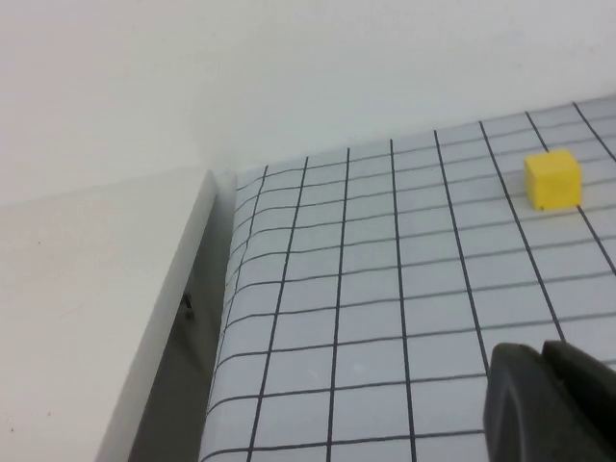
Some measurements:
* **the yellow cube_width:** 1.7 inches
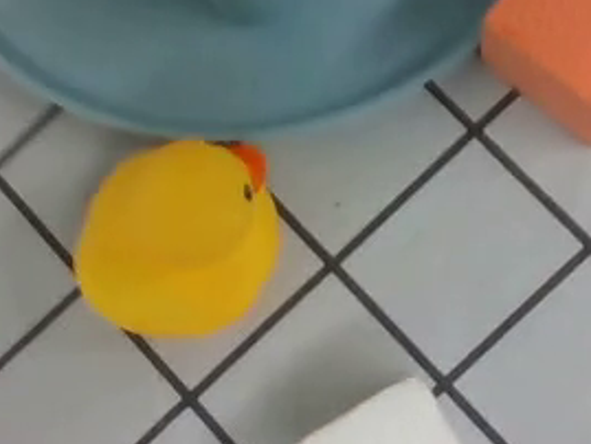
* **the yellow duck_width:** 1.9 inches
